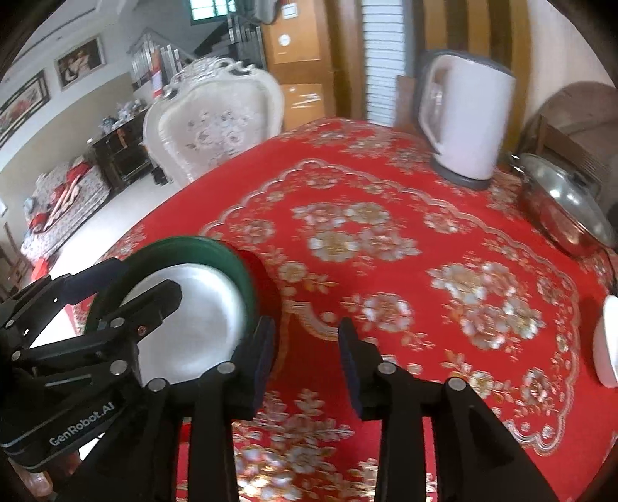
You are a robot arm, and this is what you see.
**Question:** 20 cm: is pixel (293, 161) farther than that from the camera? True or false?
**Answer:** true

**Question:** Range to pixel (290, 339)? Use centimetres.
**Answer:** approximately 21.4 cm

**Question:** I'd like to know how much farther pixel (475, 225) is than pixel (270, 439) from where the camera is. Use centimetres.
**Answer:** approximately 13.0 cm

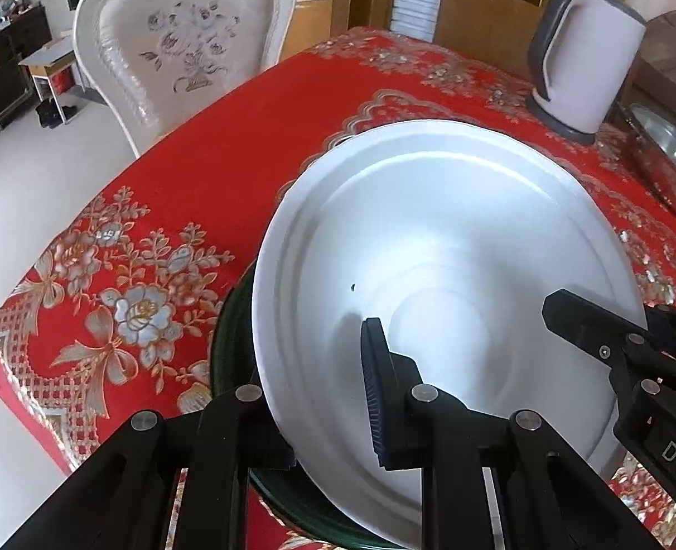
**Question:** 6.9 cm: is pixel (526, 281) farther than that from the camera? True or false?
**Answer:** true

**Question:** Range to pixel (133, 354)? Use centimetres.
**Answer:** approximately 20.2 cm

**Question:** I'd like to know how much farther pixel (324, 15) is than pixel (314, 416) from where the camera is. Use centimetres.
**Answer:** approximately 77.9 cm

